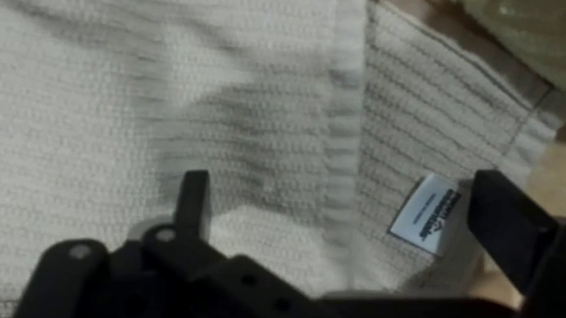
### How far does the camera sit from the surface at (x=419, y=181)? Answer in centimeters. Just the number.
17.2

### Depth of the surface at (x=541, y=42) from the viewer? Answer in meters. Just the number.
0.149

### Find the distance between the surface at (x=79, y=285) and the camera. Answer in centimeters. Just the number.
9.4

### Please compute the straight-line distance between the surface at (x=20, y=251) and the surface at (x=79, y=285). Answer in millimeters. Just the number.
68

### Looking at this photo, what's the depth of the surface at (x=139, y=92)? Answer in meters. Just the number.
0.154

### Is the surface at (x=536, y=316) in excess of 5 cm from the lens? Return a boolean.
true

